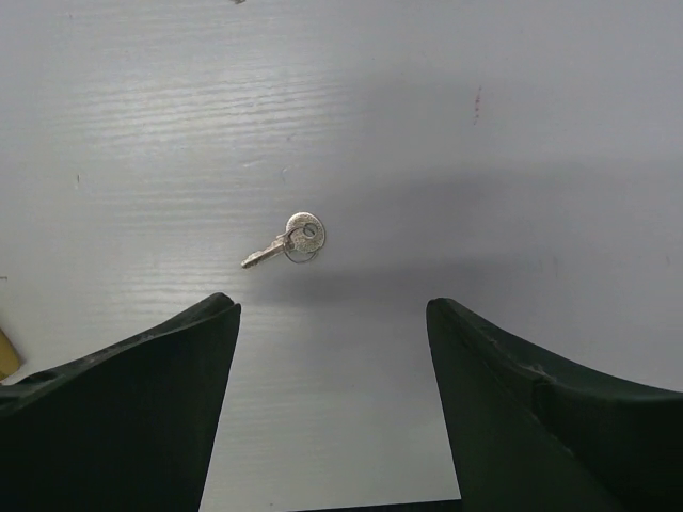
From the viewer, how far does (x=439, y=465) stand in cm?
23.0

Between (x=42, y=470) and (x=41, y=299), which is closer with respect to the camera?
(x=42, y=470)

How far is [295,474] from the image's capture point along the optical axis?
228mm

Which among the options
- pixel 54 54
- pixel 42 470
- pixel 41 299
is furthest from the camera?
pixel 41 299

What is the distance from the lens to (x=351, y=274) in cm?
20.5

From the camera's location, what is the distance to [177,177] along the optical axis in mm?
193

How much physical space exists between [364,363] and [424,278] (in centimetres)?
5.3

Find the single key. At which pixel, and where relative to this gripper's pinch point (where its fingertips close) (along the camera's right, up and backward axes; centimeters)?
[289,241], offset (-2.1, 2.4, -5.1)

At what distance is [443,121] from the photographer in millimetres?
192

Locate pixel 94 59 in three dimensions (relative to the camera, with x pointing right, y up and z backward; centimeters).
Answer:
(-10.7, 8.5, -18.1)

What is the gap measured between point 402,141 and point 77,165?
0.491 feet

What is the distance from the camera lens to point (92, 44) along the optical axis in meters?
0.18

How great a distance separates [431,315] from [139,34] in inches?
6.68

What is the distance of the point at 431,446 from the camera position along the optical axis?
227 millimetres

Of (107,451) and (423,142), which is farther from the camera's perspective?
(423,142)

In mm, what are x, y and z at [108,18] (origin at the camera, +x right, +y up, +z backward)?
(-99, 101, -178)

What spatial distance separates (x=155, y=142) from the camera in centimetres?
18.9

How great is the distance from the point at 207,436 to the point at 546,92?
0.20 metres
